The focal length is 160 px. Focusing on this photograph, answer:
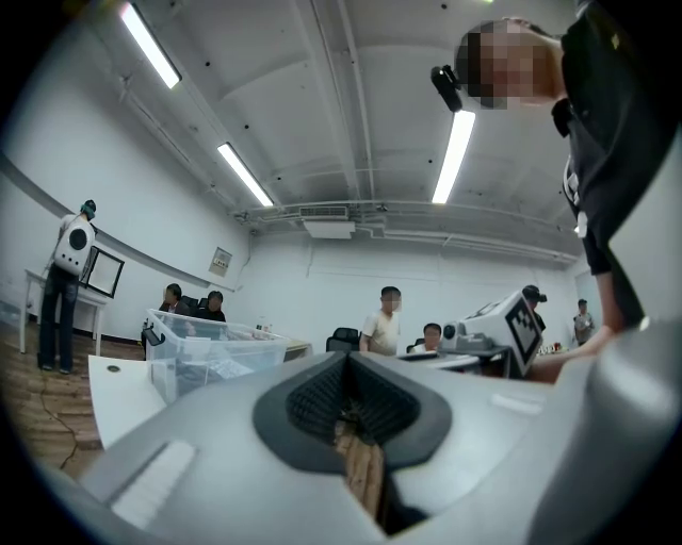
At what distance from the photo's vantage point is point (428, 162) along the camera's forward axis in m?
2.065

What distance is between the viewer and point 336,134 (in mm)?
1754

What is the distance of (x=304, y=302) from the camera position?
3.161m

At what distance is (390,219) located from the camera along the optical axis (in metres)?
3.179

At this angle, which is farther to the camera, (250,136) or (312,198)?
(312,198)

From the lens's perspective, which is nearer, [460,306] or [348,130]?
[348,130]

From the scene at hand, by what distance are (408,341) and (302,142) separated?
3.673m

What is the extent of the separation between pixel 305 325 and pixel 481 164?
4.266 metres

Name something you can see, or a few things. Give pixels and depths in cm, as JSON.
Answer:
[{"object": "basket", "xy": [209, 356], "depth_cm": 38.6}]

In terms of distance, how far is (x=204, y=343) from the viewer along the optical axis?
0.367 m

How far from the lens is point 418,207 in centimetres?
286.3

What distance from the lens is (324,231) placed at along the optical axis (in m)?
3.105

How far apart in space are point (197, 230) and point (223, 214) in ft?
2.325

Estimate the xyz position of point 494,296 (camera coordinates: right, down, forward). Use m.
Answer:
(3.105, 0.522, 2.613)

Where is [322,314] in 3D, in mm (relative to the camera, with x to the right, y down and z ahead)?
(-447, 840, 3045)

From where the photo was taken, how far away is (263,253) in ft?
12.068

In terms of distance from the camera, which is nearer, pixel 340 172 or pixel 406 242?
pixel 340 172

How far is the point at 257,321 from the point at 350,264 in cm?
234.9
